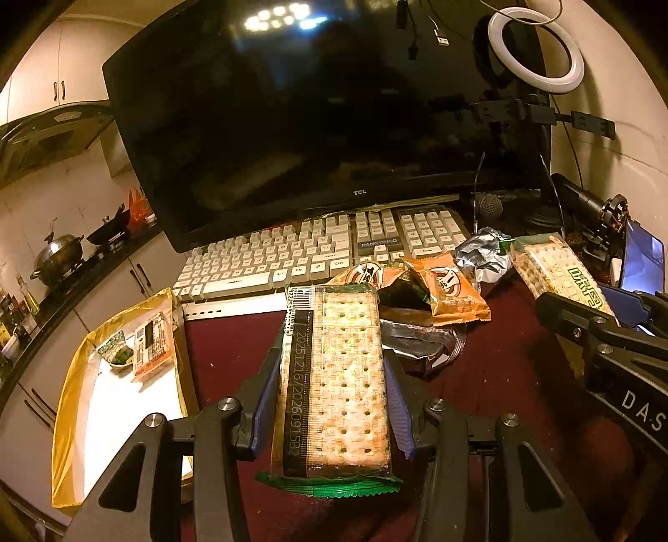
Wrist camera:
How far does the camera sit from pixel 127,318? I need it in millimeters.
294 millimeters
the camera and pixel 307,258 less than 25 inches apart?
Yes
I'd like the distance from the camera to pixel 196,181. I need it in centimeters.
35.0 centimeters
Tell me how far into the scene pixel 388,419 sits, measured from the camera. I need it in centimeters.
9.1 centimeters
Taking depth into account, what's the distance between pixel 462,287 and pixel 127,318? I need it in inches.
17.2 inches
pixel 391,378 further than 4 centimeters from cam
Yes
